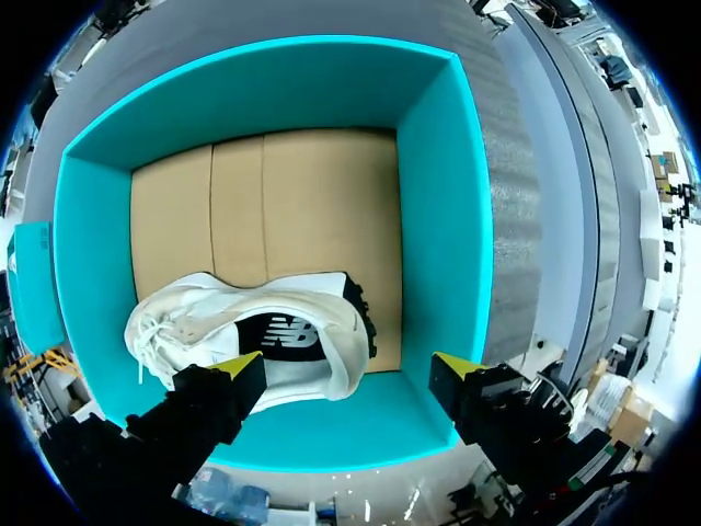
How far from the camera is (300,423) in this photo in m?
0.176

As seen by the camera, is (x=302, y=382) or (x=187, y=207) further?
(x=187, y=207)

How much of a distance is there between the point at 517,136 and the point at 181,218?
486mm

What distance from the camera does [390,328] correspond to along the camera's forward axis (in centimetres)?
25.5

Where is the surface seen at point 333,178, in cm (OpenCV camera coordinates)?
(-1.6, -9.4, 22.7)

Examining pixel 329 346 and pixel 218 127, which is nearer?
pixel 329 346

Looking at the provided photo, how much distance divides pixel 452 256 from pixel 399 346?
0.500ft

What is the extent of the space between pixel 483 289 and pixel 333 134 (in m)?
0.210

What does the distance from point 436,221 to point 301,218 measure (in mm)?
132

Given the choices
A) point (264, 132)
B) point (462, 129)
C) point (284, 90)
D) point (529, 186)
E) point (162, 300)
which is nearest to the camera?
point (462, 129)

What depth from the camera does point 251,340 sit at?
194 millimetres

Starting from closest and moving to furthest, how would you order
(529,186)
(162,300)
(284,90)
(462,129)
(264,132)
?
1. (462,129)
2. (284,90)
3. (162,300)
4. (264,132)
5. (529,186)

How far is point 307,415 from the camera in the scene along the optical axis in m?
0.187

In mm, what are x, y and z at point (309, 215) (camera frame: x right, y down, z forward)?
(-40, -54, 230)

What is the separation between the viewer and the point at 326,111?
0.598 ft

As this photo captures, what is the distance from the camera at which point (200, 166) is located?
20.9 centimetres

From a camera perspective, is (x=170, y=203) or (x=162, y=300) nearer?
(x=162, y=300)

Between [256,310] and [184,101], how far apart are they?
0.180 m

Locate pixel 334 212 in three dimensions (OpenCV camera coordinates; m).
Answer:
(-0.014, -0.058, 0.232)

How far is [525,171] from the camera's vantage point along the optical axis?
25.9 cm

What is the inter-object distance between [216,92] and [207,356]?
195 mm

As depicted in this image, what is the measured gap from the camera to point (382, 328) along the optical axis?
0.833ft

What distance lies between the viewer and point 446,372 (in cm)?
8.6
